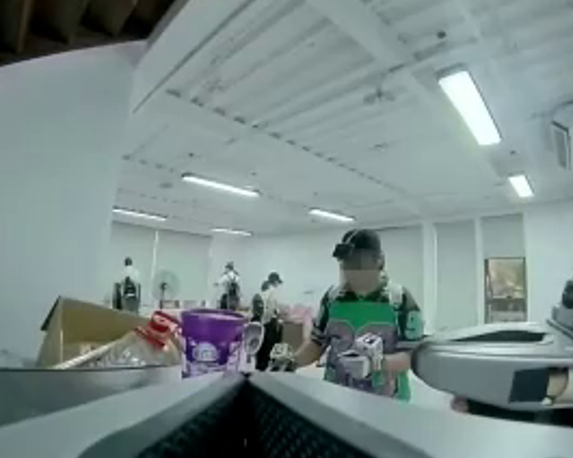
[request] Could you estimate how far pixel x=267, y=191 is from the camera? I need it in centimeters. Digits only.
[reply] 489.3
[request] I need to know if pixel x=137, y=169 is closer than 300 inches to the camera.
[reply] Yes
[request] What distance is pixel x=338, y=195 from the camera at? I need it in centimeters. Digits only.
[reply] 507.7
